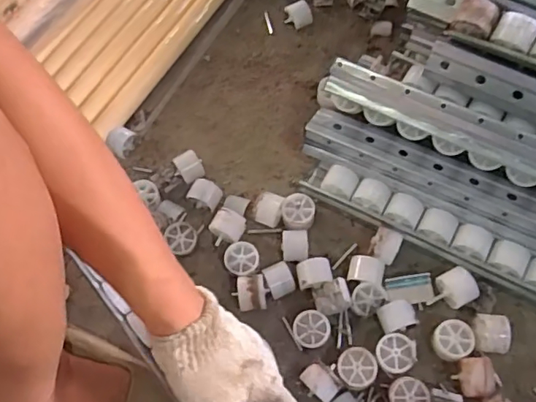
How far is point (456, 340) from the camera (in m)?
0.49
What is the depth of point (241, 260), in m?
0.54
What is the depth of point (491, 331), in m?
0.48
